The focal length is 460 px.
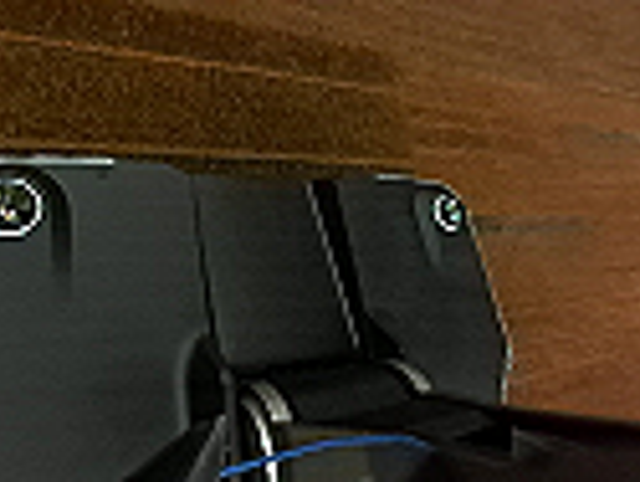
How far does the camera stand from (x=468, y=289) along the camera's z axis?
2.167ft

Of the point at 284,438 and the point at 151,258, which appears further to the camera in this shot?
the point at 151,258

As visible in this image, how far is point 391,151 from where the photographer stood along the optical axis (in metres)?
0.975

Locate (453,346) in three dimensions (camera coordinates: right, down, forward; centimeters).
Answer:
(17.1, 13.6, 61.2)

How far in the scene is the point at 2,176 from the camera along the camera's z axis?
1.333 feet

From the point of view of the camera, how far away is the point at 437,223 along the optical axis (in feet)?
2.171

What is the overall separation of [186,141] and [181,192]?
1.072 feet

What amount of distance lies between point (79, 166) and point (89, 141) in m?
0.286

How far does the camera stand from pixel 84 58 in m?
0.778

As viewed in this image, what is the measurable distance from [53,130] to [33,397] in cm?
44.6

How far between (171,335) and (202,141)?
1.465 feet

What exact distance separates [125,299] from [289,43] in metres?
0.704

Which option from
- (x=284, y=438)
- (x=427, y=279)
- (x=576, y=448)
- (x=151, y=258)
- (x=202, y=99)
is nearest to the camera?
(x=576, y=448)

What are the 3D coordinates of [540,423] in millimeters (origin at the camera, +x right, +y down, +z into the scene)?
(141, 117, 307)

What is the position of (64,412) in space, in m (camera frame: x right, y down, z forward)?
(-0.221, 0.148, 0.388)

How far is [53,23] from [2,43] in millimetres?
91

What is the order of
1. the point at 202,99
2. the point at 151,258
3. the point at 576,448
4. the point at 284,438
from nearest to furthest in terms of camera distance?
the point at 576,448 < the point at 284,438 < the point at 151,258 < the point at 202,99

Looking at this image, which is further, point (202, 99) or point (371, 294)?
point (202, 99)

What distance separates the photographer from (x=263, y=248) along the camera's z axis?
559mm

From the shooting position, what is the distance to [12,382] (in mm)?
378

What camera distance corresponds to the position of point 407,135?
99.0 cm

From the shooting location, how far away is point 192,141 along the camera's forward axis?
788 mm

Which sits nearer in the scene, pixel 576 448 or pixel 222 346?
pixel 576 448
